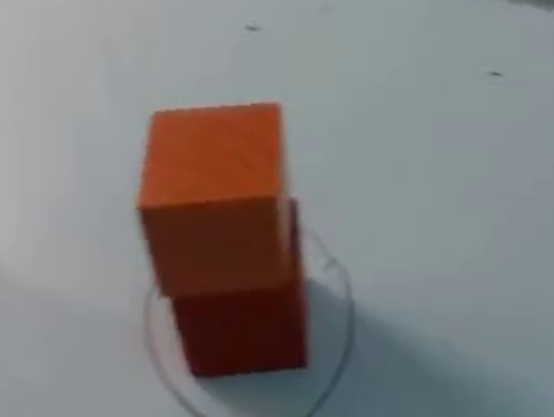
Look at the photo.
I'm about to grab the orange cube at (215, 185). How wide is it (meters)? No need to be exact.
0.05 m.
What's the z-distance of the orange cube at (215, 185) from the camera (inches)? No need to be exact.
16 in.
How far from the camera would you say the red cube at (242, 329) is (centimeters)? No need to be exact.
45 cm.
